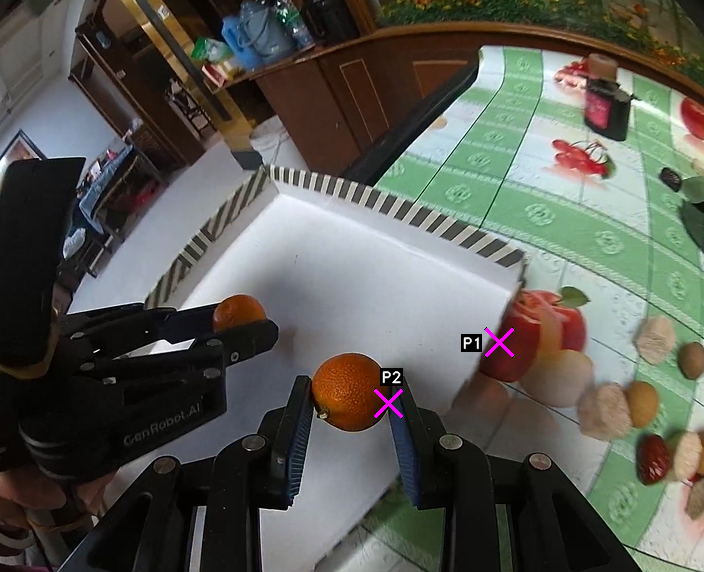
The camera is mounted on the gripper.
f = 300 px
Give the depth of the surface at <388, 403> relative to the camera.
109 mm
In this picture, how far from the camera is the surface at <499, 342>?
154 mm
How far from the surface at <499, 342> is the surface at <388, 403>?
84 mm
